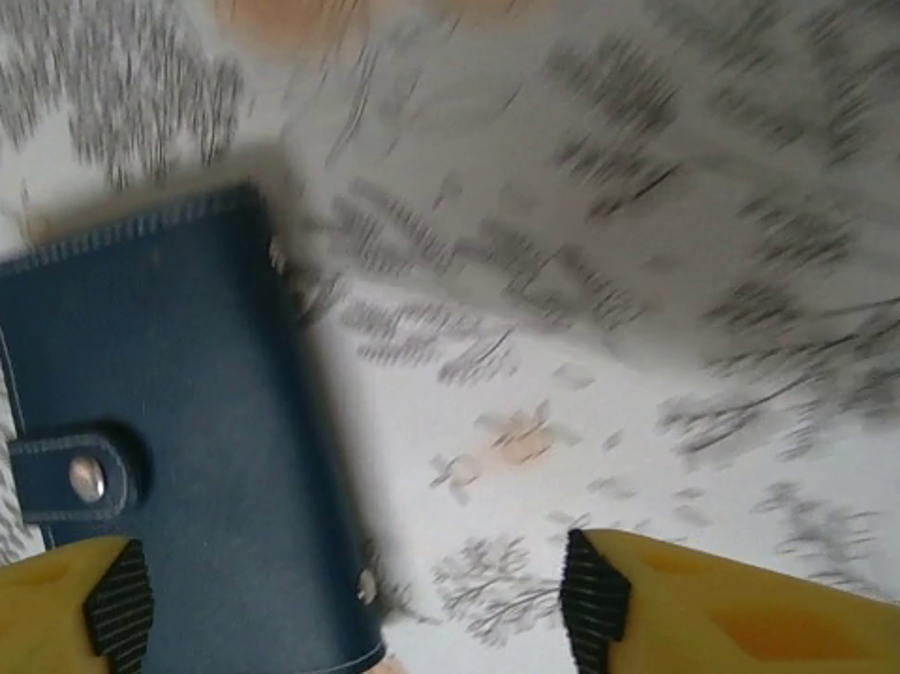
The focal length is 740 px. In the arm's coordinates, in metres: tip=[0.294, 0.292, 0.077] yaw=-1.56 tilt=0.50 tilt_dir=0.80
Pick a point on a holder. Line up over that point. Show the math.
Holder: at (175, 477)
Where the gripper would land: (465, 429)
Error right in the image: about -0.059 m
Error up in the image: about -0.010 m
Image right, in the arm's axes = (cos(yaw), sin(yaw)) = (cos(-1.56), sin(-1.56)) = (0.011, -1.000)
Image up, in the arm's axes = (-sin(yaw), cos(yaw)) = (1.000, 0.011)
Move = error right * image right + error up * image up = -0.059 * (0.011, -1.000) + (-0.010) * (1.000, 0.011) = (-0.011, 0.059) m
Target = tip + move = (0.294, 0.292) + (-0.011, 0.059) = (0.283, 0.351) m
Distance to move = sqrt((-0.011)^2 + 0.059^2) = 0.060 m
Already lined up (within 0.02 m)? 0.060 >= 0.02, so no
